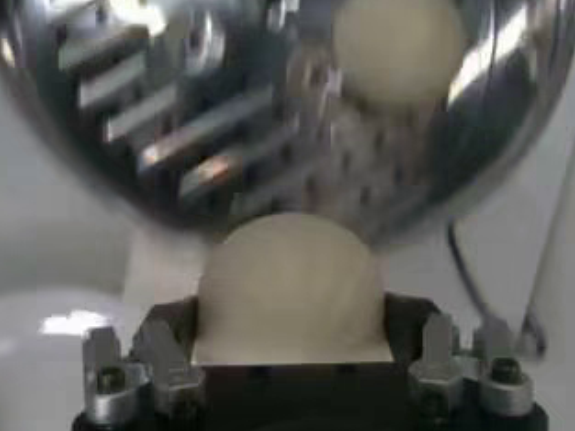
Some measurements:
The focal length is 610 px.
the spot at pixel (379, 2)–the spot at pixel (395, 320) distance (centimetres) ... 18.0
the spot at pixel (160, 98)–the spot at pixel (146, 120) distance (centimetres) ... 1.5
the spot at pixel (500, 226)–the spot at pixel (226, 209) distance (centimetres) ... 29.2
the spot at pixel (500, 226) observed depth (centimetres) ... 52.8
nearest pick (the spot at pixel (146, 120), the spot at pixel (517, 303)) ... spot at pixel (146, 120)
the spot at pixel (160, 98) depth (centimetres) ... 32.8
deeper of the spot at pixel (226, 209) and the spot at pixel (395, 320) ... spot at pixel (226, 209)
